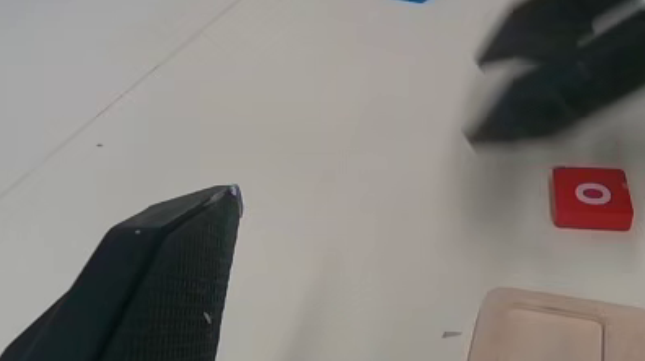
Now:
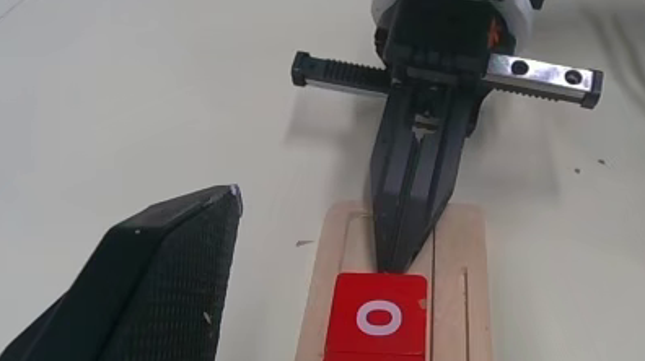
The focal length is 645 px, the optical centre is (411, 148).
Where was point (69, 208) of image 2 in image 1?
hidden
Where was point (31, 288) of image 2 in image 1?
hidden
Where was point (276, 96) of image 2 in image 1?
[424, 144]
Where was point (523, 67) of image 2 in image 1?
moved
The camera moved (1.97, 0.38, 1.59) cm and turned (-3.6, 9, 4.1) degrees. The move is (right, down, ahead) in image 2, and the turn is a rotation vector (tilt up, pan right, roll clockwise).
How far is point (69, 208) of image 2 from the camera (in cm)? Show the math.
Same point in image 1: hidden, so can't triangulate
Estimated depth: about 25.4 cm
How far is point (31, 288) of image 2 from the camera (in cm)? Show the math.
Same point in image 1: hidden, so can't triangulate
Estimated depth: about 22.3 cm
